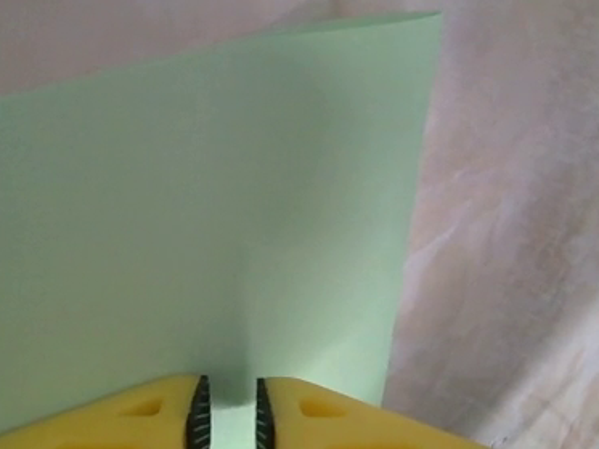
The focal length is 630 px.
From where the picture was taken, the spot at <257, 342> is about 9.8 cm away.
Straight-line distance, the spot at <193, 361> to the spot at <323, 343>: 2.8 cm.
The estimated depth of the spot at <151, 233> from the camera is 7.6 cm.
The spot at <387, 422> appears at a camera distance of 7.8 cm.
Relative to the camera, the spot at <154, 71> sits at a depth of 6.9 cm.
Along the camera's viewing axis, the spot at <193, 361> is 8.9 cm out.
In the real scene, the spot at <151, 233> and the spot at <387, 422> are separated by 3.6 cm, point to point.
Of the spot at <323, 343> and the spot at <190, 246>, the camera is farther from the spot at <323, 343>.
